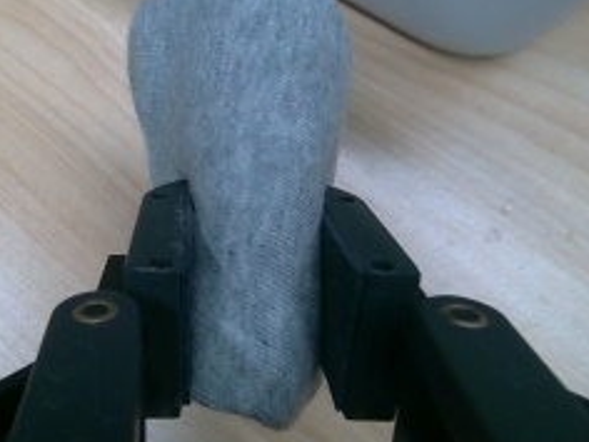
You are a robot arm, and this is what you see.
1. Need depth of the rolled grey sock at column 243, row 146 from the camera.
That's 8.1 cm.
2. Compute the depth of pixel column 562, row 6 in camera coordinates.
Roughly 15.8 cm.
3. Tell me the distance from the viewpoint to pixel column 193, row 153.
Close to 8.7 cm.
4. Estimate the distance between the camera and pixel column 255, row 23.
Roughly 8.1 cm.
5. Tell me the distance from the camera to pixel column 255, row 288.
About 8.2 cm.
6. Tell me the distance from the viewpoint to pixel column 405, row 68.
Somewhere near 18.4 cm.
7. How far would I have to move to get from the rolled grey sock at column 243, row 146 to pixel column 562, row 6 in a straight line?
12.0 cm
8. Relative to pixel column 370, row 283, how far back does pixel column 3, row 196 sit?
The gap is 8.5 cm.
